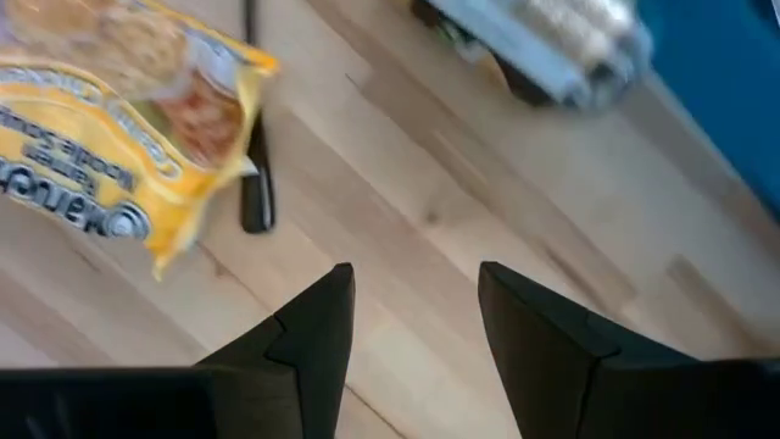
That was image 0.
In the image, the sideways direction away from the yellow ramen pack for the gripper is right.
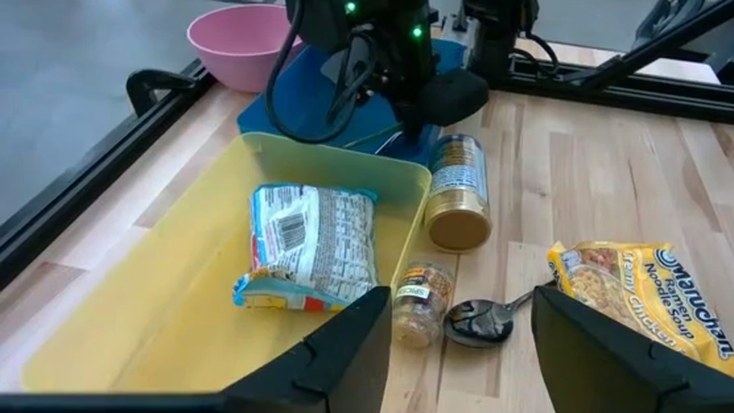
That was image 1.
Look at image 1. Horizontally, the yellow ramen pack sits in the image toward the right.
